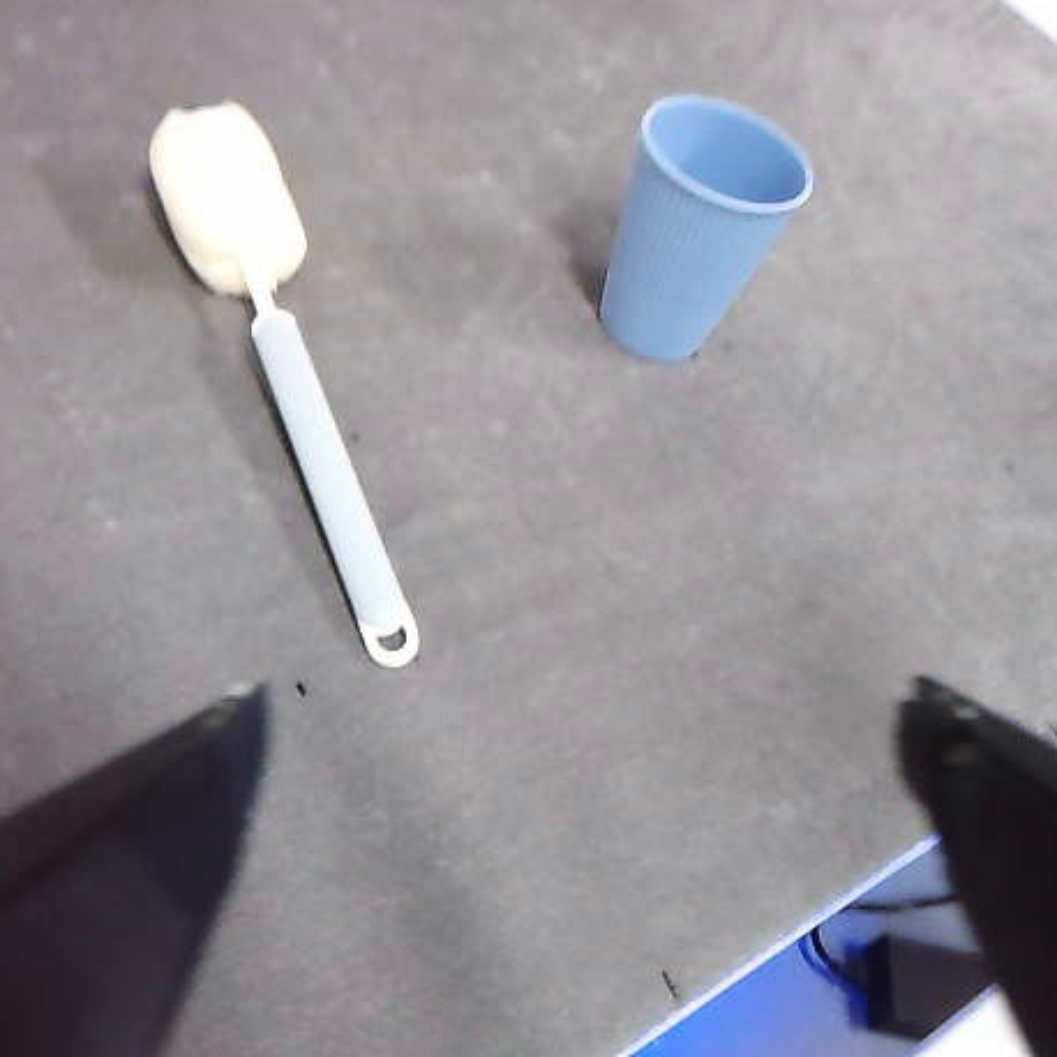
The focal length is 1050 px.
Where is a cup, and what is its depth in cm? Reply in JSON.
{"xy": [668, 266], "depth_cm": 47.9}
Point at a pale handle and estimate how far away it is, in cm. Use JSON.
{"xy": [324, 458], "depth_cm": 40.2}
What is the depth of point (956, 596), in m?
0.48
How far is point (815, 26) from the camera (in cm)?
83.9
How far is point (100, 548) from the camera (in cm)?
37.1
